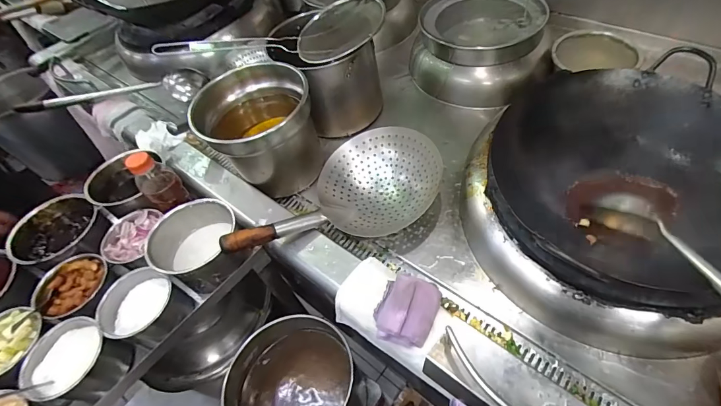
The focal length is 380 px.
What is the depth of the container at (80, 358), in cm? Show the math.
Opposite edges: (23, 362), (132, 362)
True size ~ 18.3 cm
Size in the image = 132 - 23 = 109 px
Depth = focal length * true size / size in the image = 380 * 18.3 / 109 = 63.8 cm
